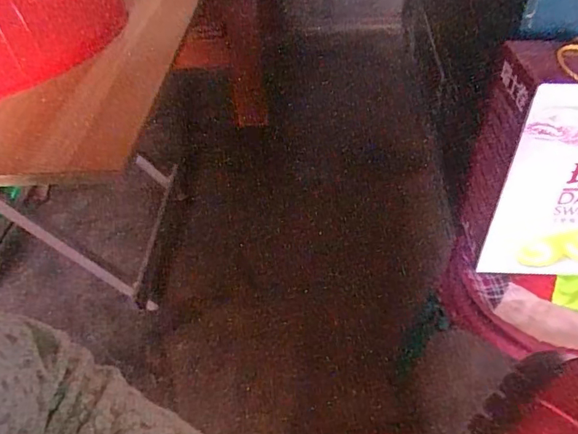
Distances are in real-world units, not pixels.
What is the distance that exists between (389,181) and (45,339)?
0.785 meters

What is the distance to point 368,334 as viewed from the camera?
1001 millimetres

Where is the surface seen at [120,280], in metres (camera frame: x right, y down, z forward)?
(-0.341, 0.122, 0.999)

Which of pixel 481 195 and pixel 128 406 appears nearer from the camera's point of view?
pixel 128 406

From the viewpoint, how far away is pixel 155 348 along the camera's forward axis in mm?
1021

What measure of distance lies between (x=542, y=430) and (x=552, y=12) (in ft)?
1.811

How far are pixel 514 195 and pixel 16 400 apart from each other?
56.1cm

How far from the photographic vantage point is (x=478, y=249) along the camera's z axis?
681 millimetres

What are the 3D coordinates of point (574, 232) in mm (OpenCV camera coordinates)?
(383, 17, 630)

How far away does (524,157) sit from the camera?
1.824 ft

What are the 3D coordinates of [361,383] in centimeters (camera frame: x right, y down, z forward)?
(14.3, 31.3, 95.7)

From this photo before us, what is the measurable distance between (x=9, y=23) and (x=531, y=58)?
74.6cm

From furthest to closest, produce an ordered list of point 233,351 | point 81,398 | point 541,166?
1. point 233,351
2. point 541,166
3. point 81,398

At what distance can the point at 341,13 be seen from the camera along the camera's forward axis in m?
1.487

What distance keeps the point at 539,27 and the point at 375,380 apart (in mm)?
693

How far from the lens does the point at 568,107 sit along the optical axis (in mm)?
498

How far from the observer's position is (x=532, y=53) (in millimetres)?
530

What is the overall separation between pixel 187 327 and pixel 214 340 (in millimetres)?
63

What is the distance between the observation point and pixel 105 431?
35.1 centimetres

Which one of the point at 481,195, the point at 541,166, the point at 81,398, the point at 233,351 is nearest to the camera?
the point at 81,398

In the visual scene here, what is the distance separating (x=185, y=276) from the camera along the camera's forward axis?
105.4cm

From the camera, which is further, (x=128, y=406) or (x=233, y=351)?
(x=233, y=351)
